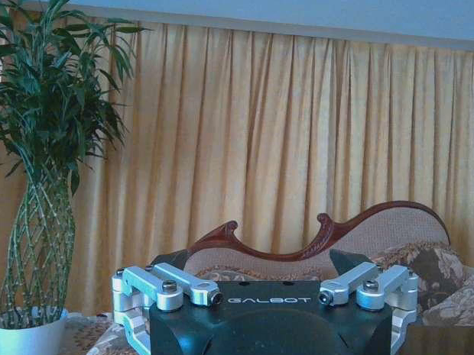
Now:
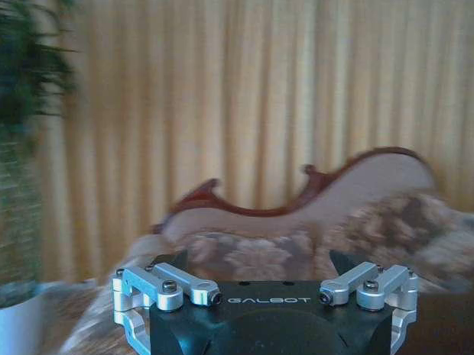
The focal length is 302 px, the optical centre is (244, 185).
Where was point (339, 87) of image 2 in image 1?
[355, 144]
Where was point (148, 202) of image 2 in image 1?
[170, 241]
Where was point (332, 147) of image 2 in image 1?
[348, 199]
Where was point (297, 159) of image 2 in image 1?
[313, 209]
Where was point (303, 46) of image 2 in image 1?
[322, 106]
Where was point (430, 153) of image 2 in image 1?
[448, 210]
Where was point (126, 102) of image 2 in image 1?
[160, 149]
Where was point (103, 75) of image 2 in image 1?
[143, 125]
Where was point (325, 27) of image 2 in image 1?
[342, 91]
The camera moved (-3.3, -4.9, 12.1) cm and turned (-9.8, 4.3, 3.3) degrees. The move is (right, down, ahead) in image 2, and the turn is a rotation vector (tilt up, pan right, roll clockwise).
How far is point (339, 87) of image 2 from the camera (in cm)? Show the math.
In image 1: (355, 144)
Lens distortion: small
Corrected for the turn = (355, 144) rotated by (9.8, -4.3, -3.3) degrees = (330, 85)
Shift in x = 330 - 339 = -9 px, too small to triangulate
Estimated depth ~ 225.4 cm
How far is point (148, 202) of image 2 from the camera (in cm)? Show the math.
In image 1: (170, 241)
Lens distortion: small
Corrected for the turn = (170, 241) rotated by (9.8, -4.3, -3.3) degrees = (149, 194)
Shift in y = 194 - 202 = -8 px, too small to triangulate
Estimated depth ~ 219.7 cm
